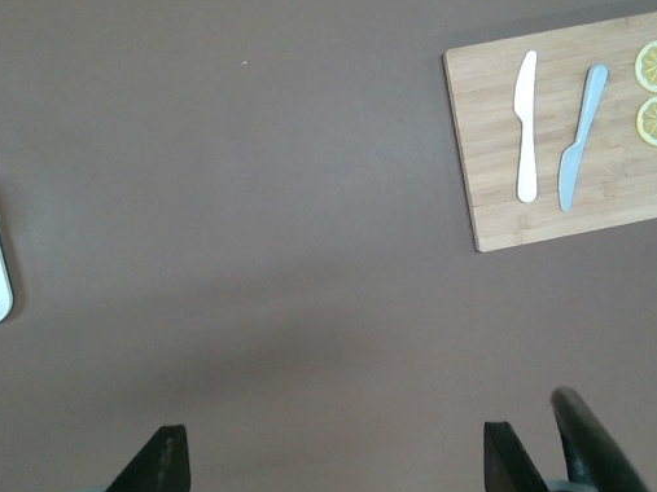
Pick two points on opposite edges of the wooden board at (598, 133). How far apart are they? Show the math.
Real span ≈ 23.6 cm
Endpoints: (579, 27), (615, 224)
Apparent span = √((615 − 579)² + (224 − 27)²) = 200 px
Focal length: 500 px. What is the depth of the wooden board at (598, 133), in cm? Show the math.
Distance from the camera = focal length × real span ÷ apparent span = 500 × 23.6 ÷ 200 = 59.0 cm
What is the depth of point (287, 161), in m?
0.587
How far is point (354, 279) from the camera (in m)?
0.604
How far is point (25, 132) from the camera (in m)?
0.571
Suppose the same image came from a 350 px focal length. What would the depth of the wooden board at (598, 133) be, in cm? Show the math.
Distance from the camera = focal length × real span ÷ apparent span = 350 × 23.6 ÷ 200 = 41.3 cm
